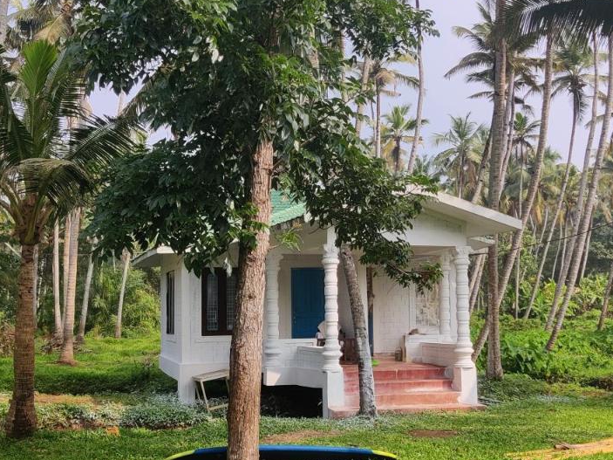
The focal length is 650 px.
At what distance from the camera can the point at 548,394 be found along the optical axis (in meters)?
14.0

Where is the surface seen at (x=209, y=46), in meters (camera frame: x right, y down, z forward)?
(-0.73, -1.38, 4.98)

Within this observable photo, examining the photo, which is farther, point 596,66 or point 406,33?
point 596,66

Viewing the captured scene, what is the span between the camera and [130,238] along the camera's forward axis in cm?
586

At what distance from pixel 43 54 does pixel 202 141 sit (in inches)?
162

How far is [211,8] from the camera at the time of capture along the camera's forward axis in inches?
193

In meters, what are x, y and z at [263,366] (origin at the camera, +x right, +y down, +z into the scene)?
(-0.86, 2.76, 13.02)

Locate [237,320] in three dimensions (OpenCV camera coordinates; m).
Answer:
(-0.66, 0.87, 6.20)

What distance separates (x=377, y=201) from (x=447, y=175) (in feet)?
120

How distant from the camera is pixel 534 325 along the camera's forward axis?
2880cm

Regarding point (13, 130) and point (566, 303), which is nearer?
point (13, 130)

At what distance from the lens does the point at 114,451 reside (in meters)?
8.19

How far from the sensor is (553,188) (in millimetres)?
39893

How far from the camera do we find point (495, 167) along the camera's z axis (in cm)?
1576

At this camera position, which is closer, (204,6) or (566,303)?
(204,6)

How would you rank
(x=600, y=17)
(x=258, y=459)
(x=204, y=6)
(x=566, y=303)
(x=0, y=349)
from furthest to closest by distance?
(x=0, y=349) → (x=566, y=303) → (x=600, y=17) → (x=258, y=459) → (x=204, y=6)

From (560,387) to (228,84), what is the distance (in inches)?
497

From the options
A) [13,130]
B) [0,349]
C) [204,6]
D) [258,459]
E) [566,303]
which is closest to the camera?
[204,6]

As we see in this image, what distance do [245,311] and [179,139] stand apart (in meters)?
1.70

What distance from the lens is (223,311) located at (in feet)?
46.5

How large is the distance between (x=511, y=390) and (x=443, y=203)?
16.0 ft

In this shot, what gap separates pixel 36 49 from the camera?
8.87 metres

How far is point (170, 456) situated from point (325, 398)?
492 centimetres
